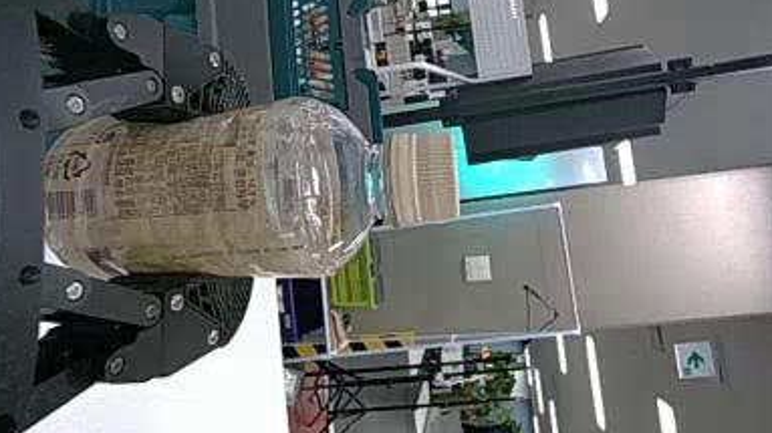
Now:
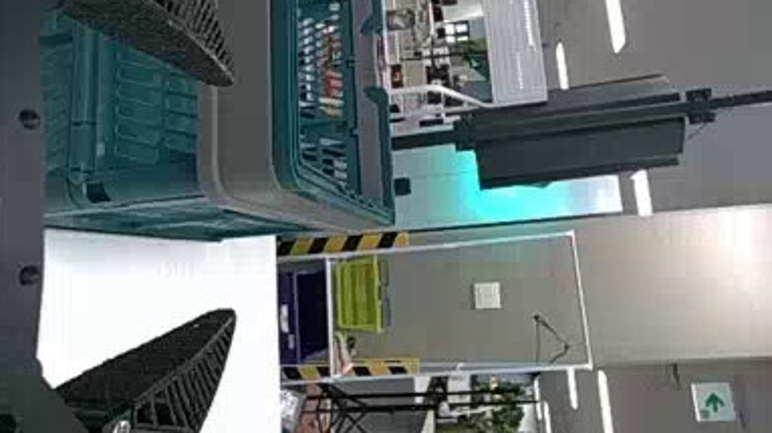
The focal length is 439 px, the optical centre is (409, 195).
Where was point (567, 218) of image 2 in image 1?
[551, 190]
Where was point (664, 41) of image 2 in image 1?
[646, 9]
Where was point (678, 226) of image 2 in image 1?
[662, 193]
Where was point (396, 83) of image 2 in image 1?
[381, 61]
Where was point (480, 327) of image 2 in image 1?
[472, 299]
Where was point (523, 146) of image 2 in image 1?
[509, 120]
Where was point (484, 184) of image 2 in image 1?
[471, 159]
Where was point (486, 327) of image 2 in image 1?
[478, 299]
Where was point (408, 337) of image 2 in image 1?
[401, 312]
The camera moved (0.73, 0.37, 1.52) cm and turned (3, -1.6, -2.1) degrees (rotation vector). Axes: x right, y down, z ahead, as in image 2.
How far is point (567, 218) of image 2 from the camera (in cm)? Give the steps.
Same point in image 1: (551, 190)
Lens distortion: small
With the camera's turn undone = (551, 190) rotated by (-3, 1.6, 2.1) degrees = (564, 219)
Disparity in x = 564 - 567 = -3 px, too small to triangulate
Estimated depth ≈ 219.8 cm
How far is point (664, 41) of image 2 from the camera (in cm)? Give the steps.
Same point in image 1: (646, 9)
Lens distortion: small
With the camera's turn undone = (646, 9) rotated by (-3, 1.6, 2.1) degrees = (663, 42)
Disparity in x = 663 - 664 = -1 px, too small to triangulate
Estimated depth ≈ 331.2 cm
